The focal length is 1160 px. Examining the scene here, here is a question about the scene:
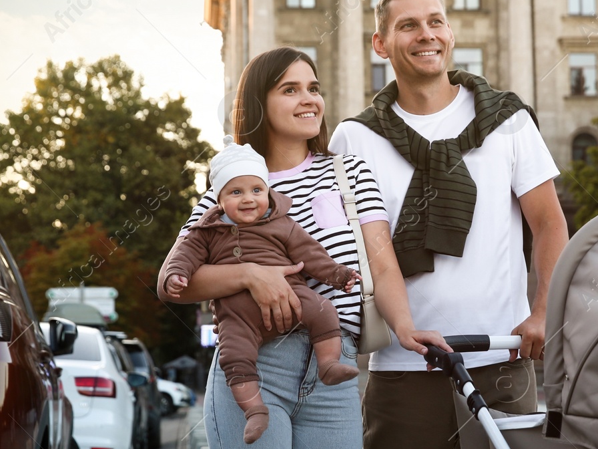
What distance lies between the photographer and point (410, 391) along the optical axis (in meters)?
4.06

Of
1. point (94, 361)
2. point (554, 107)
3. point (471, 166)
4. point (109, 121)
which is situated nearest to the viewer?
point (471, 166)

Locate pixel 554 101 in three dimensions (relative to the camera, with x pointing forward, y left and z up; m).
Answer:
(48.51, -10.78, 5.21)

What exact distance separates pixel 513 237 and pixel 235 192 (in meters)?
1.24

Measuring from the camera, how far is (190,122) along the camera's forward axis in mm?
60032

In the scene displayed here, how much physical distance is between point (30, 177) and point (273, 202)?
5676 centimetres

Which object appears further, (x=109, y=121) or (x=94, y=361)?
(x=109, y=121)

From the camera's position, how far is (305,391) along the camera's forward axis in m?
3.44

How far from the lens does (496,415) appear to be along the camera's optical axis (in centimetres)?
390

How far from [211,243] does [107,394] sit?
332 inches

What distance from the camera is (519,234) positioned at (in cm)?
426

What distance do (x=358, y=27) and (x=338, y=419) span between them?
4558 cm

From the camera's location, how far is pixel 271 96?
12.3 ft

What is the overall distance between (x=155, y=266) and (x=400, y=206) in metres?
50.7

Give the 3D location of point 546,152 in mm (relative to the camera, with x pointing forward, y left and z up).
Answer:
(4129, -889, 259)

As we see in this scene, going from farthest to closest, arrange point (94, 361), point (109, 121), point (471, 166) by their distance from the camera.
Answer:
point (109, 121) → point (94, 361) → point (471, 166)

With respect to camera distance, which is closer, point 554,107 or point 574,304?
point 574,304

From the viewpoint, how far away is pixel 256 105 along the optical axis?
3777 millimetres

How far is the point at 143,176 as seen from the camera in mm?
57636

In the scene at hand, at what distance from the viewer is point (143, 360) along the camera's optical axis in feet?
76.7

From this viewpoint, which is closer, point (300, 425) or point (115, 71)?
point (300, 425)

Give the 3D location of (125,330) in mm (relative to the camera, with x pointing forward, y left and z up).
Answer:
(51454, 7595, -4656)

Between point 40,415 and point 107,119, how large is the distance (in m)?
54.5
